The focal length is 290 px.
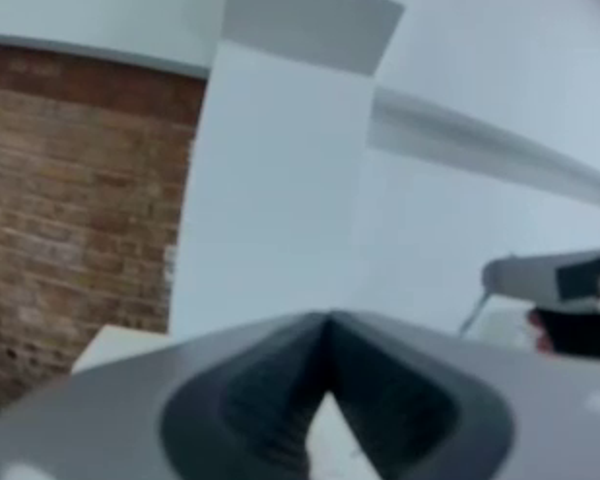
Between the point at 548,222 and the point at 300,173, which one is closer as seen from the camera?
the point at 300,173

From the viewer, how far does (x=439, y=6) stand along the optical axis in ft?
2.244

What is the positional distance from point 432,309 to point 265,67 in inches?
39.22

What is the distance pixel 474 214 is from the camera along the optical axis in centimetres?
102.6

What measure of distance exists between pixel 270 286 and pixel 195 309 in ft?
0.602

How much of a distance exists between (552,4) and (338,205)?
1506mm

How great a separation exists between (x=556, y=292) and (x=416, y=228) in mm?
897

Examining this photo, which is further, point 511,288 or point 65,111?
point 65,111

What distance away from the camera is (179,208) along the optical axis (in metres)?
0.805

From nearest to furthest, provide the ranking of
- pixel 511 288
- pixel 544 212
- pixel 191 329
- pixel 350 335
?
pixel 350 335, pixel 511 288, pixel 191 329, pixel 544 212

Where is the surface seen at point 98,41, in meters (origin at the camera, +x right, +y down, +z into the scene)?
(-0.520, -0.456, 0.541)

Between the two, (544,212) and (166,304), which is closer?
(166,304)

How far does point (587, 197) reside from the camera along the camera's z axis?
4.053ft

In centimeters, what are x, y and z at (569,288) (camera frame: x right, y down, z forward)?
(12.9, 3.2, 11.3)

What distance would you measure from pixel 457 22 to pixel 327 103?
0.596m

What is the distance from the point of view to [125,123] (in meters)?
0.720

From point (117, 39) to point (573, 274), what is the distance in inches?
35.03

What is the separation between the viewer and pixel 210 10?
583 mm

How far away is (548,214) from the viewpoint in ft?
3.776

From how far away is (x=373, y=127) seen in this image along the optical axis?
86.6 cm

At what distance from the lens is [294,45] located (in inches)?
22.83

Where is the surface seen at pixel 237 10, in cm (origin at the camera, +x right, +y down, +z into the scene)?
(-14.8, -48.9, 50.6)

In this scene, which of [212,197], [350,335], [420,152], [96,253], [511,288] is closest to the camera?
[350,335]
